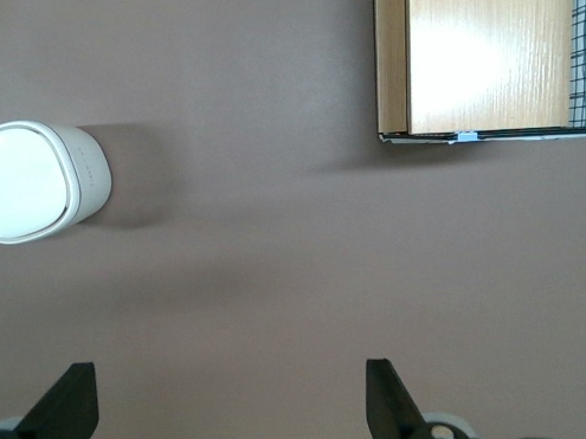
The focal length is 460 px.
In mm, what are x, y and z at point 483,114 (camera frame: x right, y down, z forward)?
(188, -105, 457)

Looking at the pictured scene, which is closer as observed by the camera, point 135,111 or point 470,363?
point 135,111

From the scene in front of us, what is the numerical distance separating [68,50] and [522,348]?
2.479 ft

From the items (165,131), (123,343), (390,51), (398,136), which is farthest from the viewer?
(123,343)

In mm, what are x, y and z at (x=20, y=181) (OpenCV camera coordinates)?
(-299, -41, 480)

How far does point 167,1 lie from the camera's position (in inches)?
22.43

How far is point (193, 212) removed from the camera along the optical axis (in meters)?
0.626

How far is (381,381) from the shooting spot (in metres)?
0.125

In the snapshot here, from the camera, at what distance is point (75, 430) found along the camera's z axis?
12.3 cm

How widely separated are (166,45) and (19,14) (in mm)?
200

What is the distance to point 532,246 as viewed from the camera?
25.56 inches

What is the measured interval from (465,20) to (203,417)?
62.5cm

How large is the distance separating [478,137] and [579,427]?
56.5 centimetres

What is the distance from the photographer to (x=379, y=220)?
0.636 meters

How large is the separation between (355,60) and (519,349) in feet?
1.541

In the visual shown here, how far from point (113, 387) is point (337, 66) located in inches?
22.18

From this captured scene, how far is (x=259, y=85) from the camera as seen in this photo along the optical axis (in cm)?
59.4

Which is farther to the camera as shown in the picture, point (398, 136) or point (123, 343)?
point (123, 343)

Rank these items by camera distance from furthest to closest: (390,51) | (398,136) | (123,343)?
1. (123,343)
2. (390,51)
3. (398,136)

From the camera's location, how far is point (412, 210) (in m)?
0.634

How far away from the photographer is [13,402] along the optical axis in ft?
2.212

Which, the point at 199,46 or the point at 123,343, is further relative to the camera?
the point at 123,343

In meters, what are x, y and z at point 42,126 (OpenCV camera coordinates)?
(-0.278, -0.104, 0.483)
